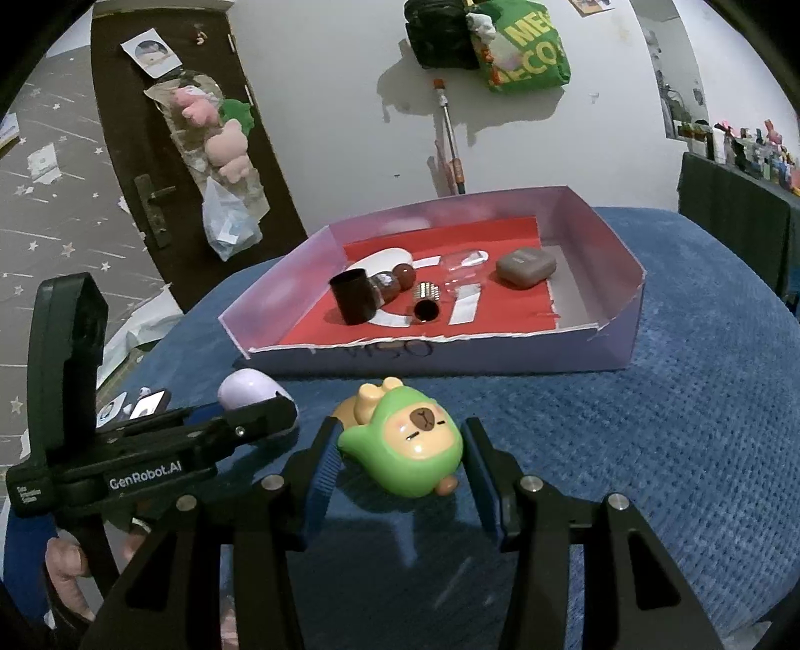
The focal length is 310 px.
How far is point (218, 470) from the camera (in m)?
0.191
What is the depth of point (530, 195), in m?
0.292
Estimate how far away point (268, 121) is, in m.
1.039
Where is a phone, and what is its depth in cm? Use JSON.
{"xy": [143, 405], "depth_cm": 28.9}
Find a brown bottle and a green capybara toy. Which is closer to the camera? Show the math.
Brown bottle: at (395, 283), depth ≈ 29.8 cm
Green capybara toy: at (408, 458), depth ≈ 9.7 cm
Comparison: 9.7 < 29.8
Answer: green capybara toy
